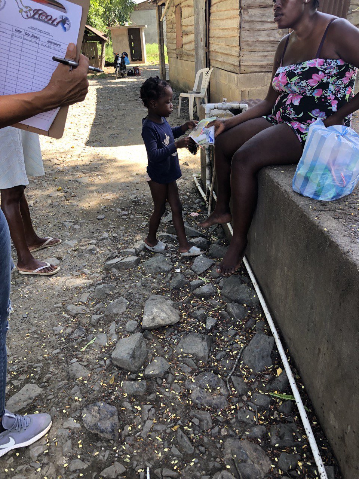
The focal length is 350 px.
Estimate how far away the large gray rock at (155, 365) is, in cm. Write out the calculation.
Edges: (162, 357), (147, 377)
Actual span ≈ 14.1 cm
Span in the image = √((162 − 147)² + (377 − 357)²) = 25 px
Depth = focal length × actual span / span in the image = 350 × 14.1 / 25 = 197.4 cm
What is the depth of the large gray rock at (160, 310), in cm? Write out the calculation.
Edges: (142, 317), (179, 317)
Actual span ≈ 23.6 cm
Span in the image = 179 − 142 = 37 px
Depth = focal length × actual span / span in the image = 350 × 23.6 / 37 = 223.2 cm
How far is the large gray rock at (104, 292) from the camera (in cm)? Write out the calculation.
Edges: (93, 294), (115, 287)
Actual span ≈ 17.0 cm
Span in the image = √((115 − 93)² + (294 − 287)²) = 23 px
Depth = focal length × actual span / span in the image = 350 × 17.0 / 23 = 258.7 cm
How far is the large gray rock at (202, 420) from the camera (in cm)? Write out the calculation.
Edges: (192, 410), (207, 430)
Actual span ≈ 12.0 cm
Span in the image = √((207 − 192)² + (430 − 410)²) = 25 px
Depth = focal length × actual span / span in the image = 350 × 12.0 / 25 = 168.0 cm
